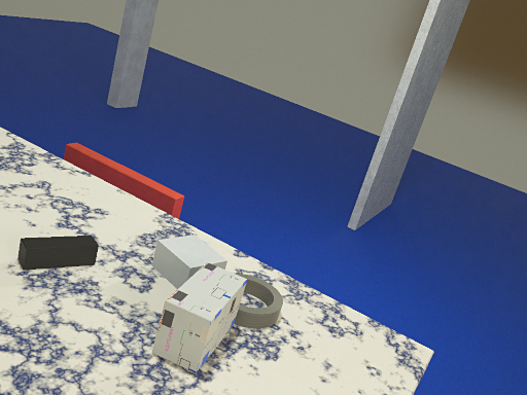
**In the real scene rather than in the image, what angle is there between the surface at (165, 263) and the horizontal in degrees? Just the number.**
90

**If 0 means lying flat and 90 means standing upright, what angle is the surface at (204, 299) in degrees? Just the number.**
0

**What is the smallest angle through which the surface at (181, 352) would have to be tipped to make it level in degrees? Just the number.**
90

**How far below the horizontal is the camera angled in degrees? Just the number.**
20

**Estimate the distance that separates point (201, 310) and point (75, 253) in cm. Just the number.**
24

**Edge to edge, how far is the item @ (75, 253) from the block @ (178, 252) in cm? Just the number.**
8

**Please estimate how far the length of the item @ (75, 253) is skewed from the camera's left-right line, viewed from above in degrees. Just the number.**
35

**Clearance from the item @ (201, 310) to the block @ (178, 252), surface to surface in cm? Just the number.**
3

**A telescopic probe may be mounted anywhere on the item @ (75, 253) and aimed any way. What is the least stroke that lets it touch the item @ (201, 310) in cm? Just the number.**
16

